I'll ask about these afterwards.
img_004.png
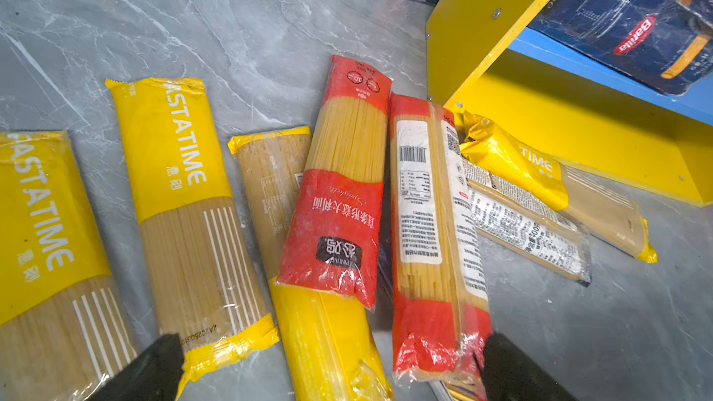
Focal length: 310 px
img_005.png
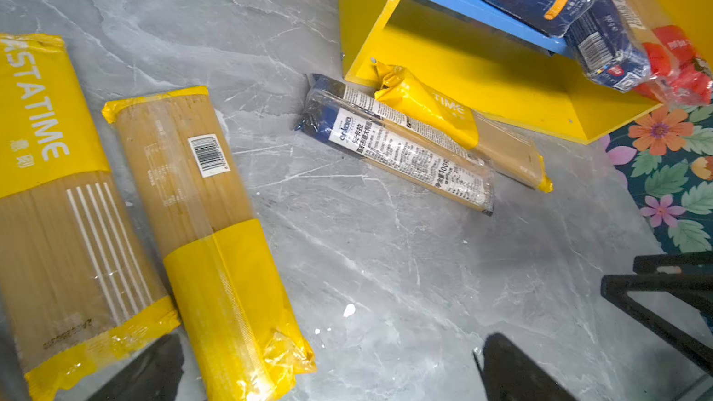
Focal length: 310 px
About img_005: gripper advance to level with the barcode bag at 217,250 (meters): 0.13
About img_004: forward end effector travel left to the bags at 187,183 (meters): 0.18
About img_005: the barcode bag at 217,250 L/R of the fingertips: left
